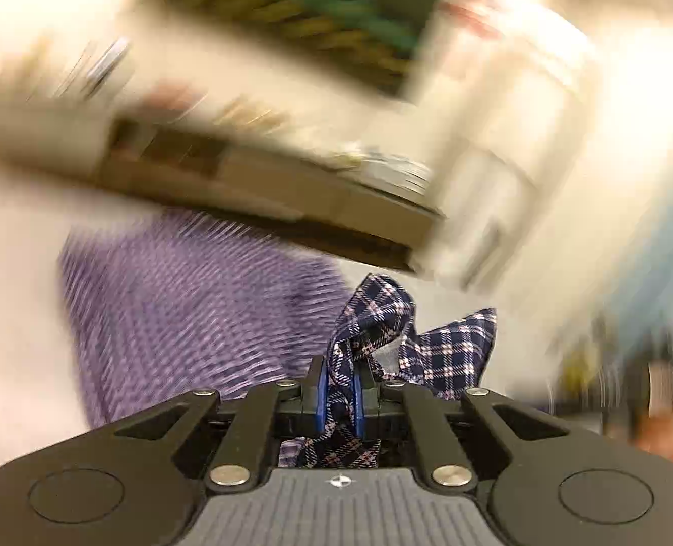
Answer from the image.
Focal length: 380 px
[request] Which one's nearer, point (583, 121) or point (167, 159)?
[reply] point (167, 159)
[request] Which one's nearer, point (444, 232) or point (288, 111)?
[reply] point (288, 111)
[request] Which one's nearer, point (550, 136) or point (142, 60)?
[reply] point (142, 60)
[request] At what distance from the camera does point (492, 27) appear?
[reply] ~1.95 m
